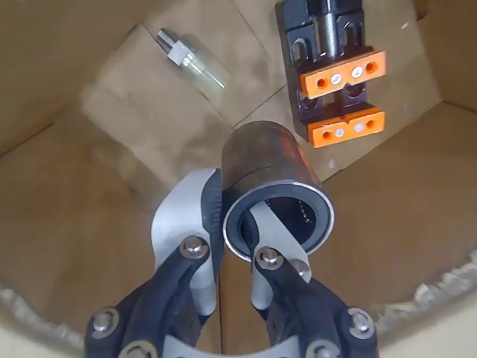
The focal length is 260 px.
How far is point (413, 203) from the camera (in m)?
0.195
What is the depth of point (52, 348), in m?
0.125
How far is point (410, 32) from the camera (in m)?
0.203
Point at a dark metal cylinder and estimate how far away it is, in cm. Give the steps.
Location: (263, 164)
Edges: (223, 194), (320, 183)
Size in pixels = sqrt((320 - 223)^2 + (194 - 183)^2) = 98 px
Real size ≈ 4.8 cm
Depth = focal length * real size / size in pixels = 260 * 4.8 / 98 = 12.7 cm
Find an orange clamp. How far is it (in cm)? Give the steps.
Location: (325, 133)
Edges: (308, 137), (385, 117)
Size in pixels = sqrt((385 - 308)^2 + (137 - 117)^2) = 80 px
Real size ≈ 6.1 cm
Depth = focal length * real size / size in pixels = 260 * 6.1 / 80 = 19.8 cm
